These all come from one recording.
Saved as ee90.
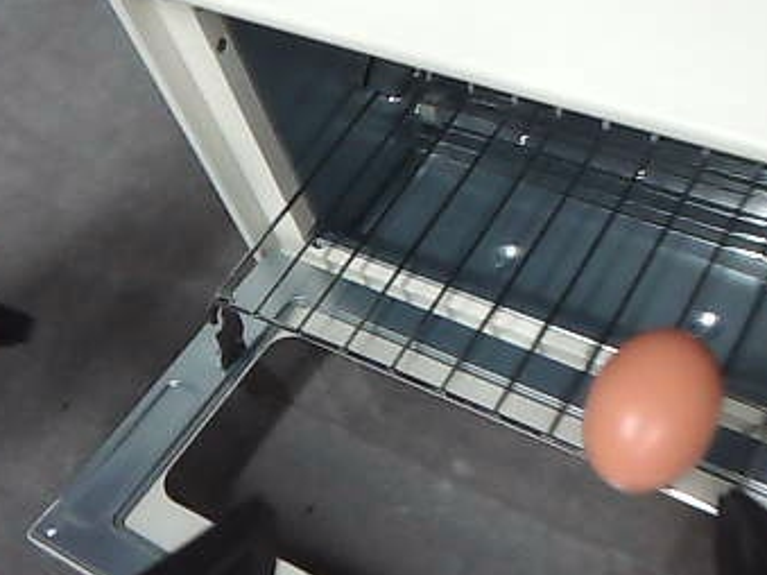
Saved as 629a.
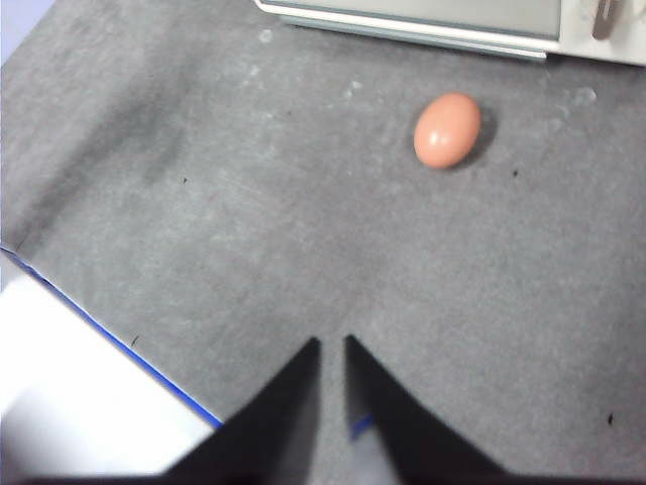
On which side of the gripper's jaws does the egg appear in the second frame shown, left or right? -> right
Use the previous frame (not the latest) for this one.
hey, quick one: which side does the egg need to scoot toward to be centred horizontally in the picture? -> left
